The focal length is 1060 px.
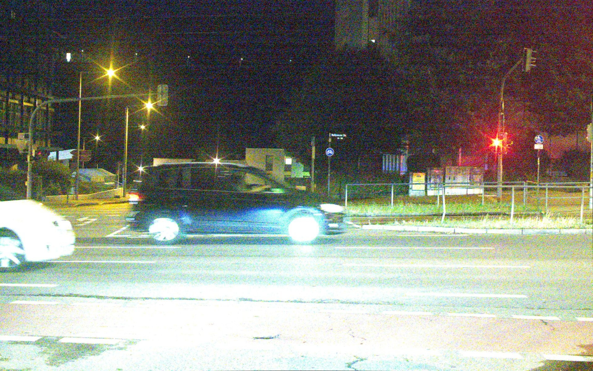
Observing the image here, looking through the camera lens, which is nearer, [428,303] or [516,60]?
[428,303]

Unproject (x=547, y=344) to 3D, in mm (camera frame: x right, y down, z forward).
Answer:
(2364, 1508, 9891)

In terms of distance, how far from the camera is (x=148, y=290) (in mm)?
13467

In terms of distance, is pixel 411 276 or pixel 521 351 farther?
pixel 411 276

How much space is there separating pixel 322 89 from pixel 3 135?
21.2 m

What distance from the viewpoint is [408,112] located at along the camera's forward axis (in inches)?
2324

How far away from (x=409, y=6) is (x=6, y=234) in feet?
169

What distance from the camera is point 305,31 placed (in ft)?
102

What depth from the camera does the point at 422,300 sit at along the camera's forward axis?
13.1 metres

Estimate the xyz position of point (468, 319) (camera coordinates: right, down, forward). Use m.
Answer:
(1.88, 1.47, 11.43)

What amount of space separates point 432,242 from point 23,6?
51983 millimetres

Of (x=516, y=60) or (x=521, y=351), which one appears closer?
(x=521, y=351)

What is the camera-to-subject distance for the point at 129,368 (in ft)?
26.9

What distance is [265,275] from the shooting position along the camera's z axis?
1551 cm

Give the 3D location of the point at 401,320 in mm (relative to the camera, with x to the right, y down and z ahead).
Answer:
(1137, 1460, 11189)

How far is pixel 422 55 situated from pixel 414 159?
36.2 feet

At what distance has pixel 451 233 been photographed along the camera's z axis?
23942 millimetres

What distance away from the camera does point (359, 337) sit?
10.0 metres

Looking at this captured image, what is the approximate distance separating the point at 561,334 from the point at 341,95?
1882 inches

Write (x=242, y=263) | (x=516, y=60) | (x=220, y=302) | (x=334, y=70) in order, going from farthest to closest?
(x=334, y=70) > (x=516, y=60) > (x=242, y=263) > (x=220, y=302)

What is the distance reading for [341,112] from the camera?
58.1 m

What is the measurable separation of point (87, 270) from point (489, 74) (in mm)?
37593

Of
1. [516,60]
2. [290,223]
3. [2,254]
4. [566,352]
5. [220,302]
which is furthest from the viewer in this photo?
[516,60]
